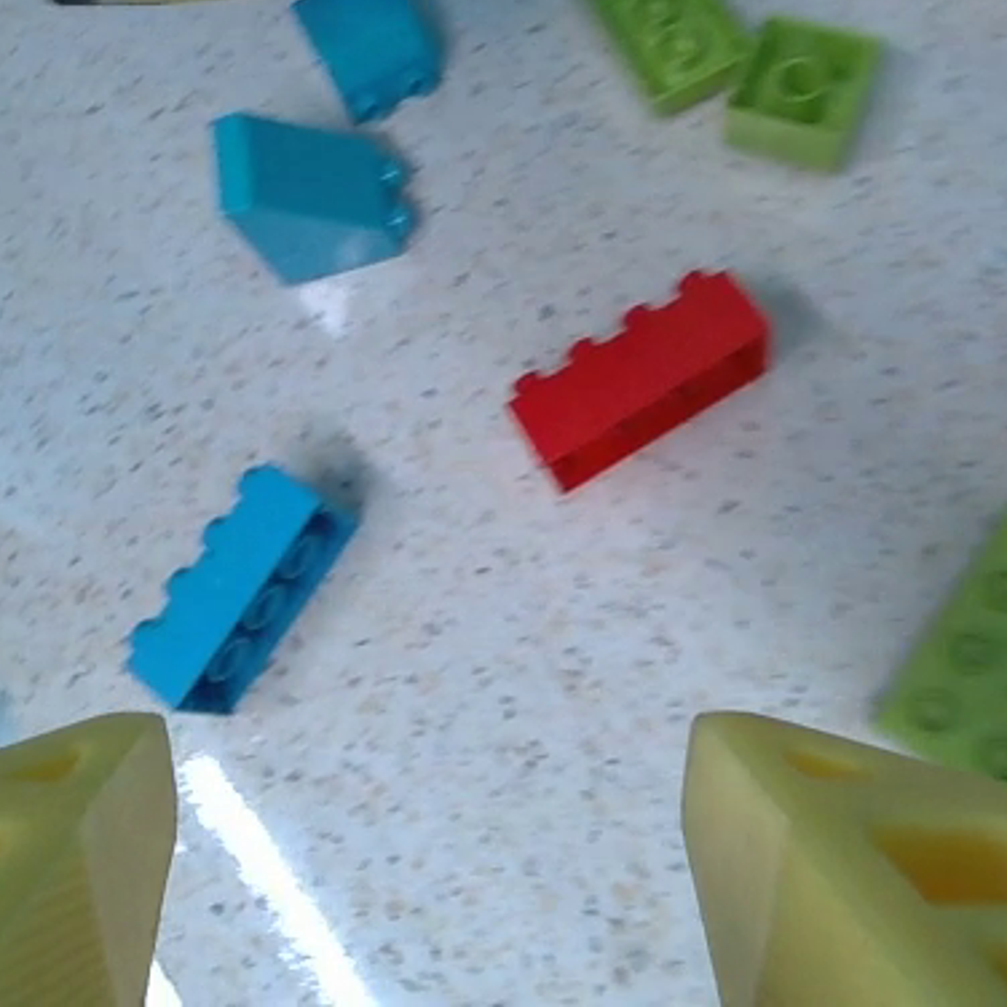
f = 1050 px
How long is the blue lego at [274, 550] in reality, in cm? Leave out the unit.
6.2
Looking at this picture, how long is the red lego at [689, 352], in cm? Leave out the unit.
6.3
